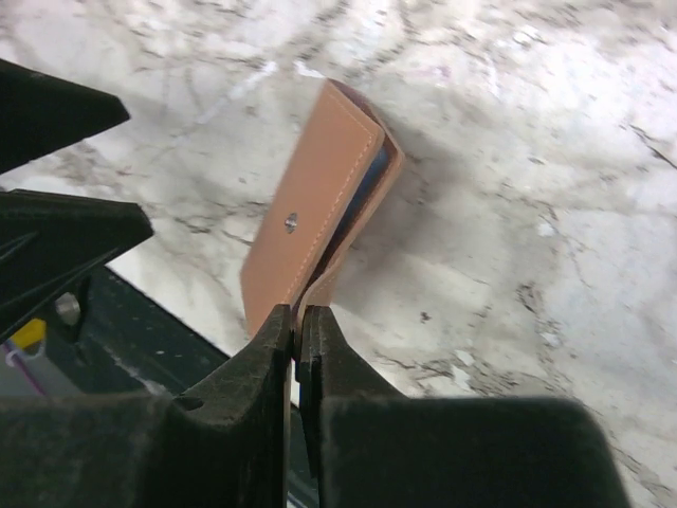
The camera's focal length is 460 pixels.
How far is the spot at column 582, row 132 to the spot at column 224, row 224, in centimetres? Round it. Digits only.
19
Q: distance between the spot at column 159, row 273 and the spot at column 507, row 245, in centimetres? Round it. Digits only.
22
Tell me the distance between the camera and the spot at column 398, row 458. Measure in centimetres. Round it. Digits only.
3
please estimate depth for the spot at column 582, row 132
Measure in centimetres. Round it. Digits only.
17
